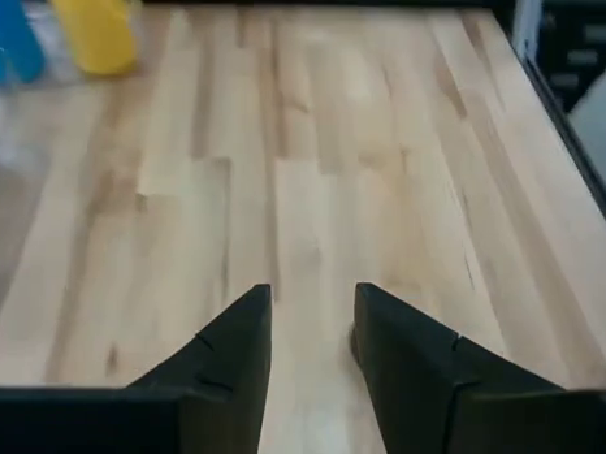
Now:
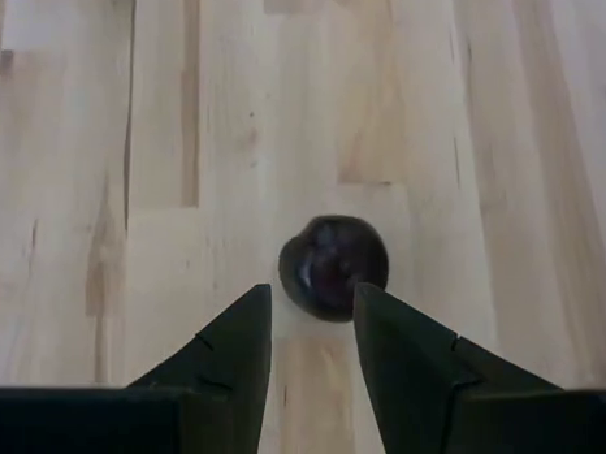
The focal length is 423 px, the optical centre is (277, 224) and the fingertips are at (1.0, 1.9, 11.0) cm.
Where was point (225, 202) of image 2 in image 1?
[299, 298]
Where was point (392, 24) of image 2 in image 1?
[409, 183]
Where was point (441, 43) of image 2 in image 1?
[445, 197]
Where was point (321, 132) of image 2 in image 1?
[367, 251]
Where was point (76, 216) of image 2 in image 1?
[186, 309]
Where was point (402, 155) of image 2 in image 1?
[428, 267]
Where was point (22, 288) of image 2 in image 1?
[144, 362]
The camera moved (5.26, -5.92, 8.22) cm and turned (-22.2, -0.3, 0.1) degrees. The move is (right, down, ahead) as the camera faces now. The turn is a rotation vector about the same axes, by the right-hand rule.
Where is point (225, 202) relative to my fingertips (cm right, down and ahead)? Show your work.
In image 1: (299, 298)
Lens distortion: small
Without the rotation = (299, 298) rotated by (22.2, 0.3, -0.1) degrees = (301, 132)
Disparity in x = 301 - 225 = 76 px
Pixels from centre = 301 - 277 = 24 px
Depth = (focal length × move right - pixels from centre × move ahead) / disparity = (423 × 5.26 - 24 × 8.22) / 76 = (2224.98 - 197.28) / 76 = 2027.7 / 76 = 26.7 cm
Right of the camera = (x - centre x) × depth / focal length = (225 - 277) × 26.7 / 423 = -3.3 cm
Down from the camera = (y - centre y) × depth / focal length = (202 - 224) × 26.7 / 423 = -1.4 cm
From the fingertips = (right, down, depth) - fingertips = (-3.3, -1.4, 26.7) - (1.0, 1.9, 11.0) = (-4.3, -3.3, 15.7) cm
If I closed now, would that point be between the fingertips? no
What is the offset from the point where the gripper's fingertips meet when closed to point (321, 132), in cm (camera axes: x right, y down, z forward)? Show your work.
In image 1: (367, 251)
Lens distortion: small
Without the rotation = (367, 251) rotated by (22.2, 0.3, -0.1) degrees = (374, 82)
Disparity in x = 374 - 321 = 53 px
Pixels from centre = 374 - 277 = 97 px
Depth = (focal length × move right - pixels from centre × move ahead) / disparity = (423 × 5.26 - 97 × 8.22) / 53 = (2224.98 - 797.34) / 53 = 1427.64 / 53 = 26.9 cm
Right of the camera = (x - centre x) × depth / focal length = (321 - 277) × 26.9 / 423 = 2.8 cm
Down from the camera = (y - centre y) × depth / focal length = (132 - 224) × 26.9 / 423 = -5.9 cm
From the fingertips = (right, down, depth) - fingertips = (2.8, -5.9, 26.9) - (1.0, 1.9, 11.0) = (1.8, -7.8, 15.9) cm
If I closed now, would that point be between the fingertips? no
